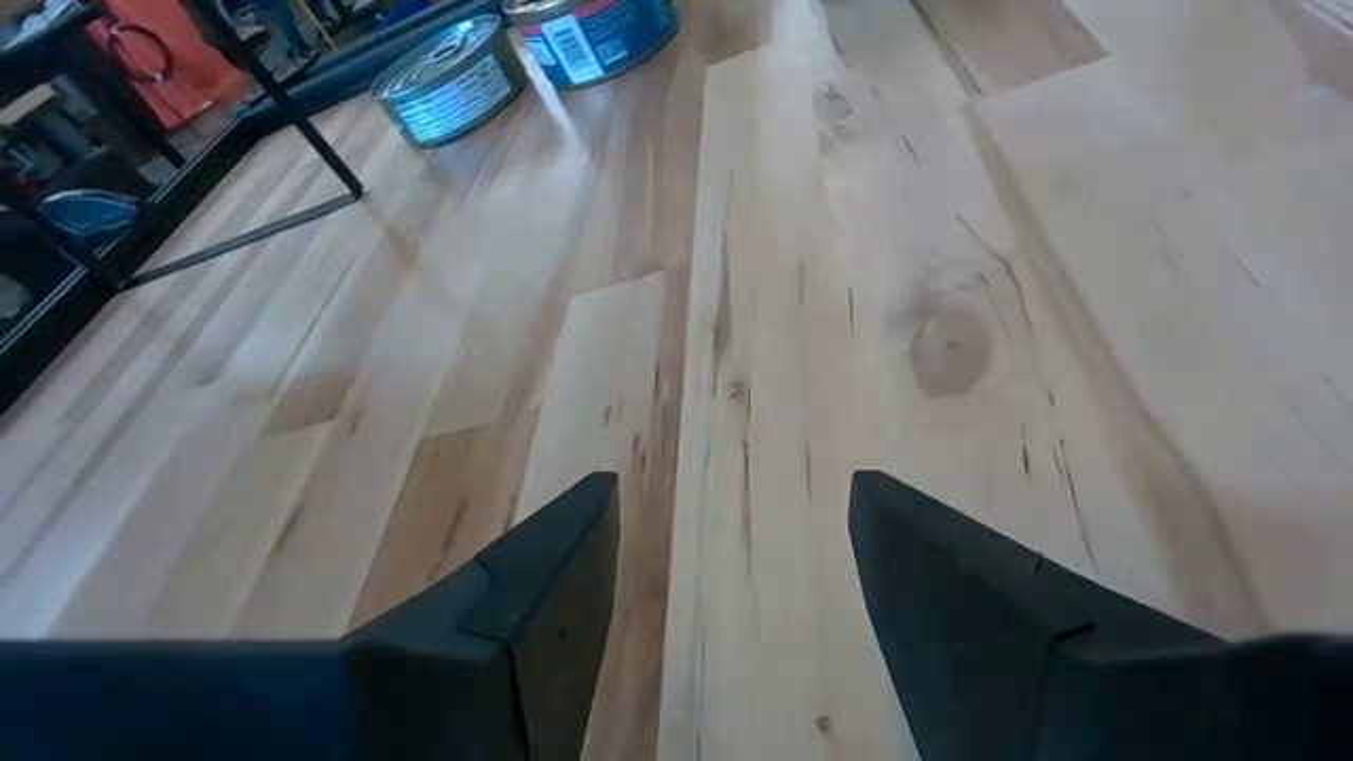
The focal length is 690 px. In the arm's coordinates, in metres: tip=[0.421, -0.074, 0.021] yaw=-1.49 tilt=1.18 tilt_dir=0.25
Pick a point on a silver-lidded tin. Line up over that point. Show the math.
Silver-lidded tin: pixel (453, 81)
Where the gripper would land: (798, 599)
Error right in the picture ~ -0.139 m
Error up in the picture ~ 0.306 m
Picture right, in the arm's axes = (cos(yaw), sin(yaw)) = (cos(-1.49), sin(-1.49)) = (0.081, -0.997)
Picture up, in the arm's axes = (-sin(yaw), cos(yaw)) = (0.997, 0.081)
Move = error right * picture right + error up * picture up = -0.139 * (0.081, -0.997) + 0.306 * (0.997, 0.081) = (0.294, 0.163) m
New position = tip + move = (0.421, -0.074) + (0.294, 0.163) = (0.715, 0.089) m
Distance to move = sqrt(0.294**2 + 0.163**2) = 0.336 m
Already lined up (within 0.02 m)? 0.336 >= 0.02, so no
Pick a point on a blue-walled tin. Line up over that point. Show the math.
Blue-walled tin: pixel (588, 39)
Where the gripper would land: (798, 599)
Error right in the picture ~ -0.059 m
Error up in the picture ~ 0.290 m
Picture right, in the arm's axes = (cos(yaw), sin(yaw)) = (cos(-1.49), sin(-1.49)) = (0.081, -0.997)
Picture up, in the arm's axes = (-sin(yaw), cos(yaw)) = (0.997, 0.081)
Move = error right * picture right + error up * picture up = -0.059 * (0.081, -0.997) + 0.290 * (0.997, 0.081) = (0.284, 0.082) m
New position = tip + move = (0.421, -0.074) + (0.284, 0.082) = (0.705, 0.008) m
Distance to move = sqrt(0.284**2 + 0.082**2) = 0.296 m
Already lined up (within 0.02 m)? 0.296 >= 0.02, so no
